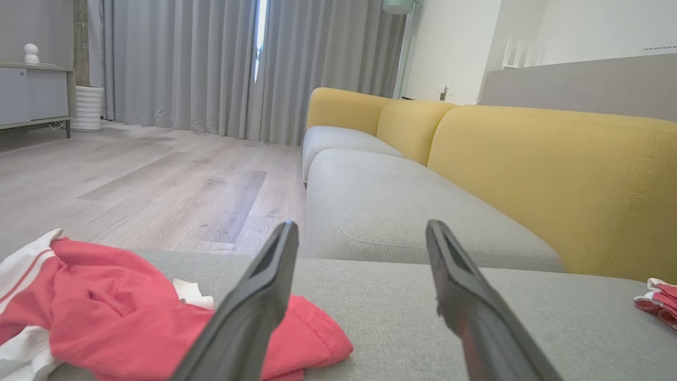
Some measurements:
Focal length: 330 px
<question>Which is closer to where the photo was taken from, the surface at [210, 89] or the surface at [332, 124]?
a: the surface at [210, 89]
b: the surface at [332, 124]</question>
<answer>b</answer>
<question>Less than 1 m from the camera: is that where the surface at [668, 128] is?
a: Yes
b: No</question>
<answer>a</answer>
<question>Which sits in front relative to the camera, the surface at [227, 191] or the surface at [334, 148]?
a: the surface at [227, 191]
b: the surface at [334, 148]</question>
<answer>b</answer>
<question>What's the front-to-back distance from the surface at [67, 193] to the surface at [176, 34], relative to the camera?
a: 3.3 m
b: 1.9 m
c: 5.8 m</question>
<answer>b</answer>
